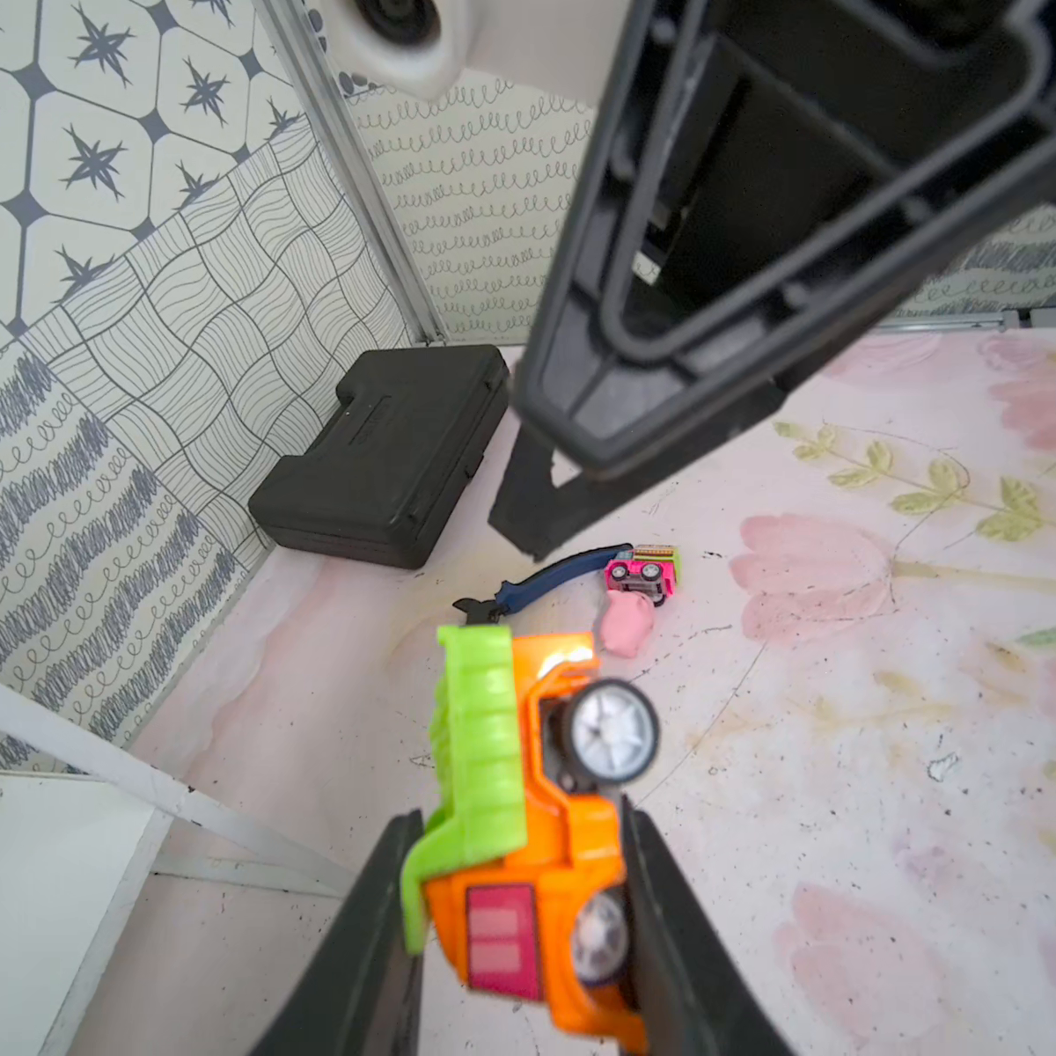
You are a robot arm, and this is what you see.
Guess the length of the black case at pixel x=362, y=500.

23.3 centimeters

Find the depth of the orange-and-green toy car at pixel x=543, y=731.

8.6 centimeters

How far is it from the black case at pixel x=362, y=500 over to the orange-and-green toy car at pixel x=543, y=731?

44.8 centimeters

